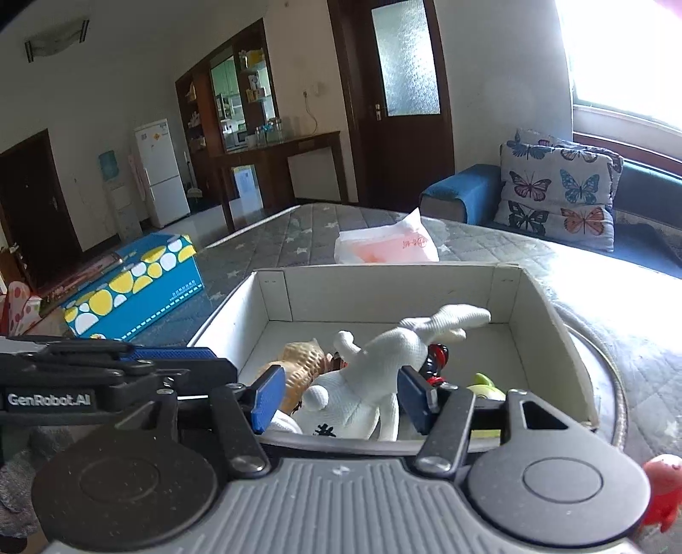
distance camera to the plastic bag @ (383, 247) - 376 mm
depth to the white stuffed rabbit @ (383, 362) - 187 mm
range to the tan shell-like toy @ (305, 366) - 254 mm
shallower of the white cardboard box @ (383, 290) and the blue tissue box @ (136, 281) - the white cardboard box
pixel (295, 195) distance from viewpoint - 3079 mm
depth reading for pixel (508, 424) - 69 mm
